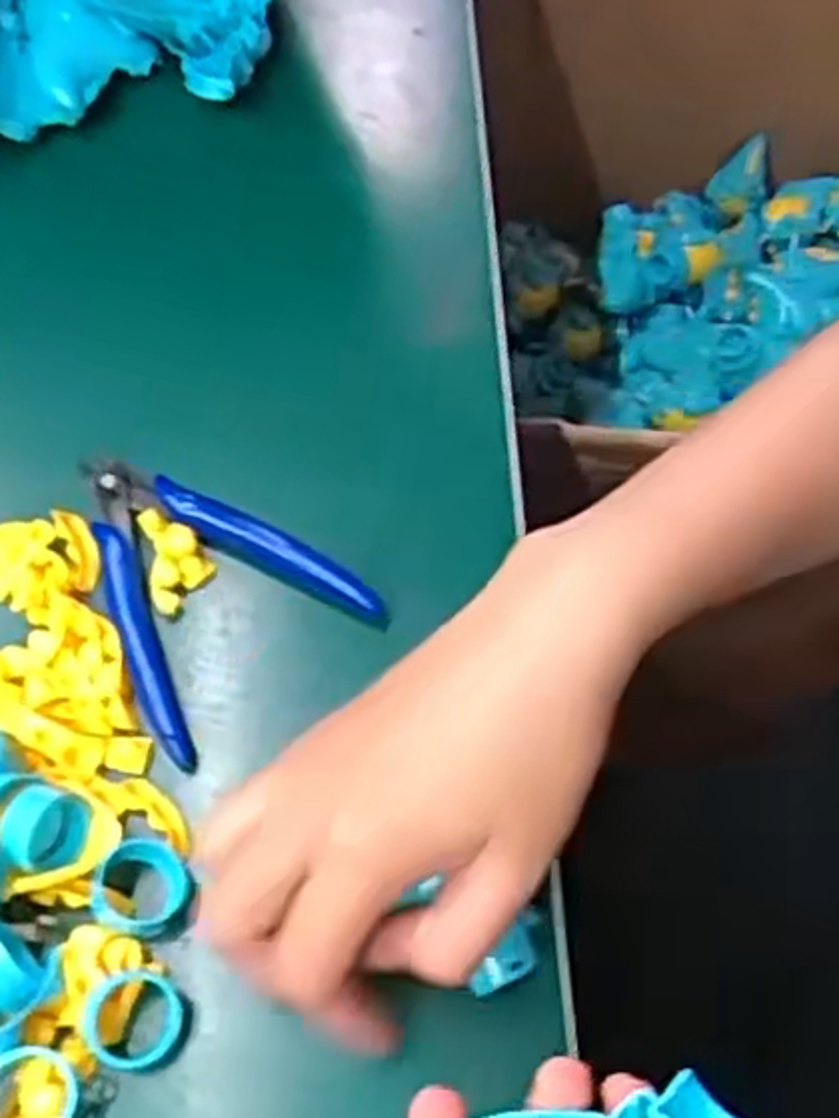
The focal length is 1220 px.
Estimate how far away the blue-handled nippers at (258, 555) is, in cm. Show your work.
Endpoints: (88, 469), (387, 621)
Actual span ≈ 11.0 cm
Span in the image = √((387 − 88)² + (621 − 469)²) = 335 px
Depth = focal length × actual span / span in the image = 1220 × 11.0 / 335 = 40.1 cm
